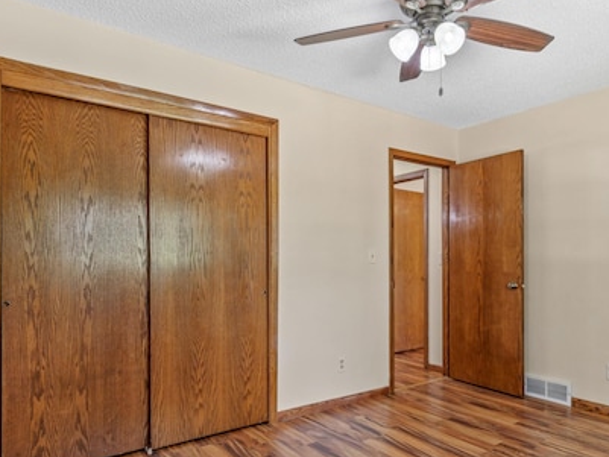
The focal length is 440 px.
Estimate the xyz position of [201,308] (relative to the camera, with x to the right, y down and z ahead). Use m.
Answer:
(-0.66, 0.53, 2.89)

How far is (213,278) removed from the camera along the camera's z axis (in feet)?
9.68

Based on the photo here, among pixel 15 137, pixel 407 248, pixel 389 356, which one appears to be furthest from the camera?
pixel 407 248

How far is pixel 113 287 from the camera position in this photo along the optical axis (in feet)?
8.63

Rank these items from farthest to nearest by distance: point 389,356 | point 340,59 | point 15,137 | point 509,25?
point 389,356 → point 340,59 → point 15,137 → point 509,25

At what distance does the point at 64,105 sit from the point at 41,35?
0.35m

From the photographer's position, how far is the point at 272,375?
3077 millimetres

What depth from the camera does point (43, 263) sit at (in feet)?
8.05

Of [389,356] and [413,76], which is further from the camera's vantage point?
[389,356]

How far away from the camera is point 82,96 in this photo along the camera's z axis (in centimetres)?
258

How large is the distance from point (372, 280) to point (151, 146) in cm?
195

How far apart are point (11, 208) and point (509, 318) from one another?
3532 millimetres

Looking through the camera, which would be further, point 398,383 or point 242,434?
point 398,383

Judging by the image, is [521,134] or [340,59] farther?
[521,134]

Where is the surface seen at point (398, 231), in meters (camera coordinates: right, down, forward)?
(1.21, 0.05, 5.48)

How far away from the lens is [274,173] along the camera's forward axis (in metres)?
3.18

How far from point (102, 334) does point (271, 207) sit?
51.8 inches

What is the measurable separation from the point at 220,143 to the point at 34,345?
5.21 feet

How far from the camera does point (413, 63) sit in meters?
2.35

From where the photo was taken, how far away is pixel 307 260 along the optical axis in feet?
10.8

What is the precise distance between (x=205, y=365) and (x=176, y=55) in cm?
196

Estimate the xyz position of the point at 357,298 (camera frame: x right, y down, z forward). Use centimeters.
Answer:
(44, 58, 354)

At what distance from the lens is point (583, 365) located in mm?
3147
